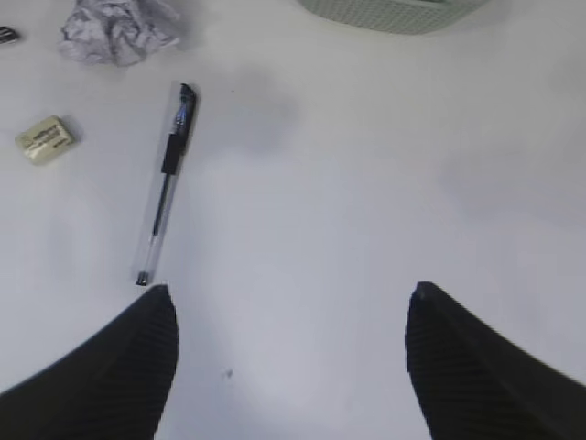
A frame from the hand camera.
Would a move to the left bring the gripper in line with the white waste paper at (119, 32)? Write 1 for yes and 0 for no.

1

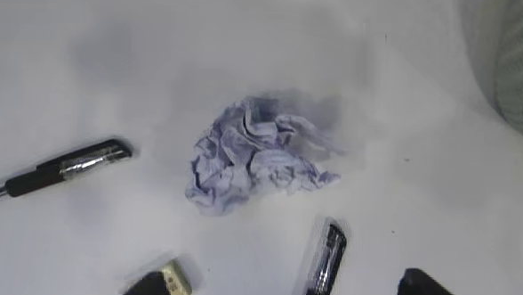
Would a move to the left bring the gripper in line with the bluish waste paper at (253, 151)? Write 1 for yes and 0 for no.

1

